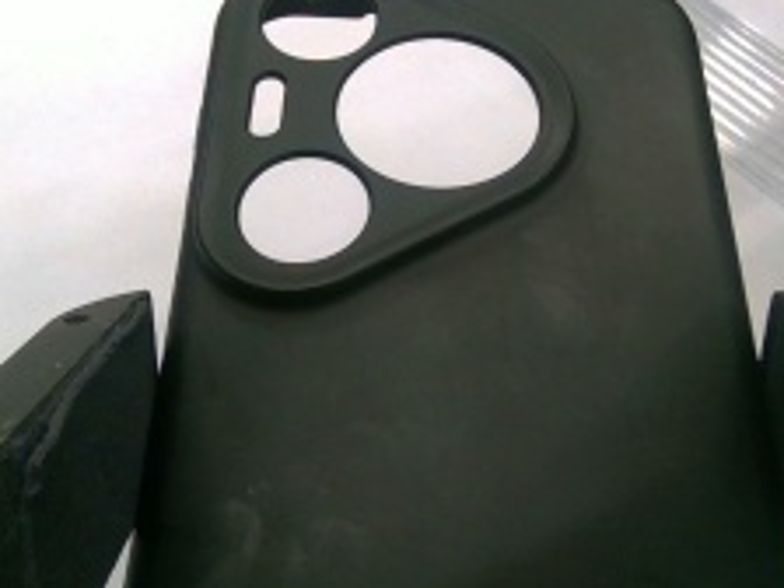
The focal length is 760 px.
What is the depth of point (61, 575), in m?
0.073
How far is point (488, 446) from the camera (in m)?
0.090
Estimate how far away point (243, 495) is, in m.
0.089
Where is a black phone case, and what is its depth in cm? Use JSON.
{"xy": [467, 551], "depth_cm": 8.6}
